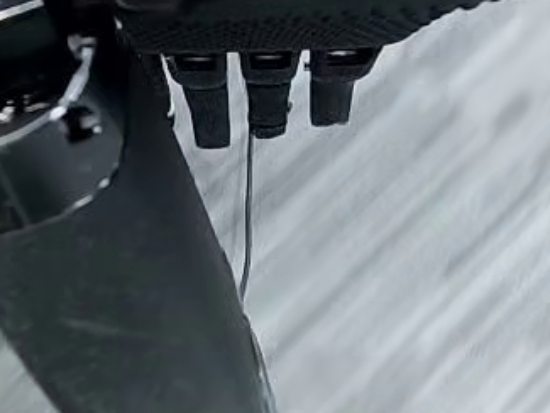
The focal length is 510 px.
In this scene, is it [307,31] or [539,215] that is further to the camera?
[539,215]

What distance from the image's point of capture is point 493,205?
62.2 cm

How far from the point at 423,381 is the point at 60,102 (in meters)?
0.59

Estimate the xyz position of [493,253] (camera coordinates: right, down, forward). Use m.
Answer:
(0.245, 0.051, 0.614)

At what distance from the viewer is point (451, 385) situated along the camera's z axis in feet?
1.93

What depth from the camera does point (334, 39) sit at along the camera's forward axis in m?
0.07

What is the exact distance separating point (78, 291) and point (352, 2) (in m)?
0.06

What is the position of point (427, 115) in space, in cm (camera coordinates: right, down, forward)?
(18.0, -11.0, 63.0)

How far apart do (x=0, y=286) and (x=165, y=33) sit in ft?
0.14

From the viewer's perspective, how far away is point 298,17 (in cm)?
6.6

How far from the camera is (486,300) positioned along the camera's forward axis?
0.60m

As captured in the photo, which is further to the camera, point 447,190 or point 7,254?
point 447,190

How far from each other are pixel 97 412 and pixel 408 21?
8.1 centimetres

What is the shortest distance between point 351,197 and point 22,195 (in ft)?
1.82

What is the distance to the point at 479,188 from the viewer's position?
62.3cm

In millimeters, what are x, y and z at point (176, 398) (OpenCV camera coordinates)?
(-18, 35, 94)

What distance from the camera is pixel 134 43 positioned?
0.230 feet

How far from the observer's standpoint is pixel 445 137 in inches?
24.74

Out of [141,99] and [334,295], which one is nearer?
[141,99]

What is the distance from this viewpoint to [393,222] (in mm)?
606

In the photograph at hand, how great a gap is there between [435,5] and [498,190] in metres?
0.61
